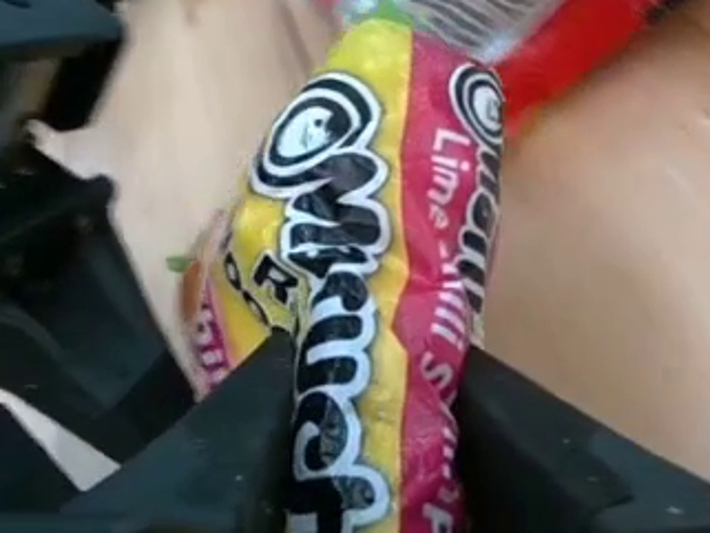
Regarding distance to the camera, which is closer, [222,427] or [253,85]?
[222,427]

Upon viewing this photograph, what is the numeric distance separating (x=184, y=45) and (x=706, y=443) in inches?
10.63

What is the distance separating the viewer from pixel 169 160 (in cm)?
28.2

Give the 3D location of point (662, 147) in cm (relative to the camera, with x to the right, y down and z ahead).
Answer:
(6.1, -2.4, 14.8)

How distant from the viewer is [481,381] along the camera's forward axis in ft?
0.294

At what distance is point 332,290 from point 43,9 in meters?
0.082

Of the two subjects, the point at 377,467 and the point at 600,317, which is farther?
the point at 600,317

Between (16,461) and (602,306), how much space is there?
149mm

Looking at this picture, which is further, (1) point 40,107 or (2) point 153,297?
(2) point 153,297

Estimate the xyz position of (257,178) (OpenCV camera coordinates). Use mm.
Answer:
(-15, -13, 108)

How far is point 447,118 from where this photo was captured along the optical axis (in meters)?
0.104

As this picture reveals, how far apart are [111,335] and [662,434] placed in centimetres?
10.9

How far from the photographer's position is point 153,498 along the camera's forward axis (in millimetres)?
60

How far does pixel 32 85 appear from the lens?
12.8 centimetres

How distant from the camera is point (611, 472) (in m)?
0.067

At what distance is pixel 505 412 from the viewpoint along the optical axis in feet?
0.265

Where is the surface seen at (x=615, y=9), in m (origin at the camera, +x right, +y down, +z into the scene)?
(0.053, -0.052, 0.148)

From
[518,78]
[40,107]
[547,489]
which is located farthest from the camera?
[518,78]

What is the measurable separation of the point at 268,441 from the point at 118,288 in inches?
3.70

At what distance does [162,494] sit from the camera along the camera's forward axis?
0.199 ft

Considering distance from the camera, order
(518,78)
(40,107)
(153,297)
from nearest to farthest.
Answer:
(40,107) < (518,78) < (153,297)

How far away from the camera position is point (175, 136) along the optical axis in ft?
0.941

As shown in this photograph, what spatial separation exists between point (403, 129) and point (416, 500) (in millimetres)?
49
